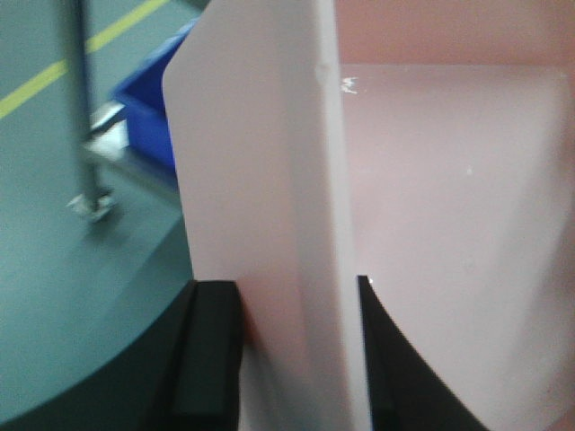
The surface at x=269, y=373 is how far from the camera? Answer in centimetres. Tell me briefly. The depth of the surface at x=269, y=373 is 11.0 cm.
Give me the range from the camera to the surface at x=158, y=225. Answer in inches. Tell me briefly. In this image, the depth of the surface at x=158, y=225 is roughly 55.7 in.
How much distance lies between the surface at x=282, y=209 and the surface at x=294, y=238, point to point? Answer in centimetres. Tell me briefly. The distance from the surface at x=282, y=209 to the surface at x=294, y=238 is 0.8 cm.
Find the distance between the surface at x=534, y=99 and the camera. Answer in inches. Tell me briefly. The z-distance from the camera to the surface at x=534, y=99 is 9.7 in.
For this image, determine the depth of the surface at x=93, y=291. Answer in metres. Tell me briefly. Along the camera's viewing axis, the surface at x=93, y=291 is 1.241 m out.
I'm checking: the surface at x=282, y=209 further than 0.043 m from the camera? yep
